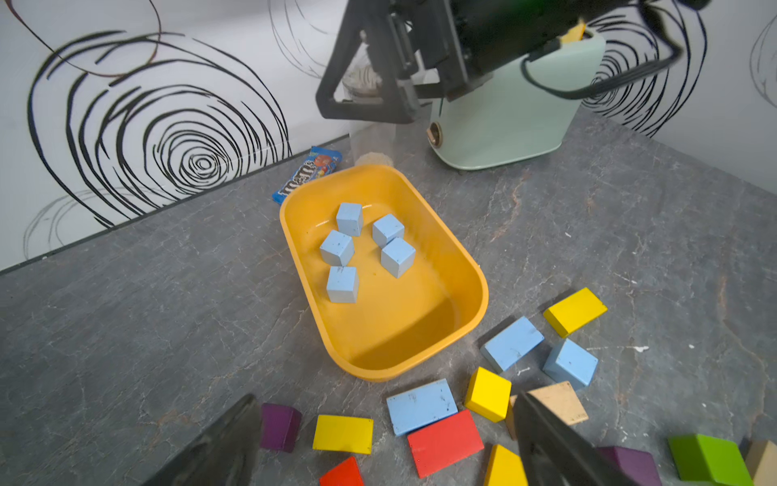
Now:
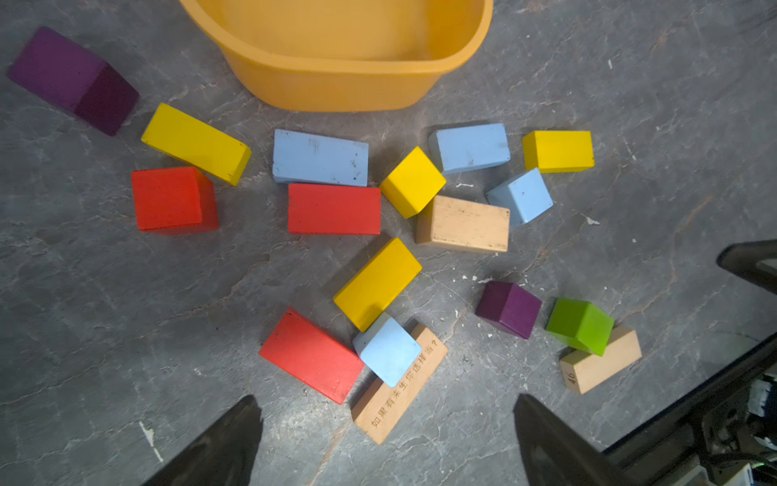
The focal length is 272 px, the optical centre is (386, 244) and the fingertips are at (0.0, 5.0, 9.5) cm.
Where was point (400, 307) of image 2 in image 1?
out of view
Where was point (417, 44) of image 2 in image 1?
[445, 295]
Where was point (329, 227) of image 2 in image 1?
[446, 460]
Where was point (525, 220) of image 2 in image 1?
[586, 383]
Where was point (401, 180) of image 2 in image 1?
[480, 398]
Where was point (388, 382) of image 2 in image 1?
out of view
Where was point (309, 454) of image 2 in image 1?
out of view
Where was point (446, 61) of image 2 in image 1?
[478, 316]
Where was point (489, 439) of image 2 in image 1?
out of view
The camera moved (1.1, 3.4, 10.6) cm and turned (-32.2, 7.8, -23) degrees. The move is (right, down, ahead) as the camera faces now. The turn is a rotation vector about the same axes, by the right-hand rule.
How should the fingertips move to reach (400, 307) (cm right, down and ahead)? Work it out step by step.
Match in image 1: out of view, so can't triangulate
Estimated depth: about 20.1 cm
Right of the camera: about 1.1 cm
Down from the camera: about 4.3 cm
Offset = (right, down, depth) - fingertips = (1.1, 4.3, 20.1) - (0.0, 5.0, 9.5) = (1.1, -0.7, 10.6) cm
Between the fingers? no
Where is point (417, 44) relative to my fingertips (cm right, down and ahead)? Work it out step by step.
Match in image 1: (445, 295)
Lens distortion: small, but non-square pixels can throw off triangulation
Estimated depth: about 21.1 cm
Right of the camera: about 2.5 cm
Down from the camera: about -14.6 cm
Offset = (right, down, depth) - fingertips = (2.5, -14.6, 21.1) - (0.0, 5.0, 9.5) = (2.5, -19.6, 11.6) cm
Between the fingers? no
